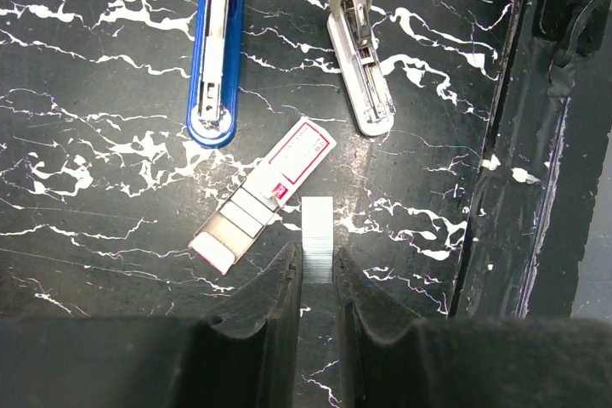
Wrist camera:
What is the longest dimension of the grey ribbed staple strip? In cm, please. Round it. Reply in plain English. Estimated 3 cm.
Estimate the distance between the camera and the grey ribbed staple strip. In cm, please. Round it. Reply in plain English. The camera is 14 cm from the grey ribbed staple strip.
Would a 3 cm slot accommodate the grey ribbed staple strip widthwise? Yes.
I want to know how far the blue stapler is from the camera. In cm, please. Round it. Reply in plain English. That's 26 cm.
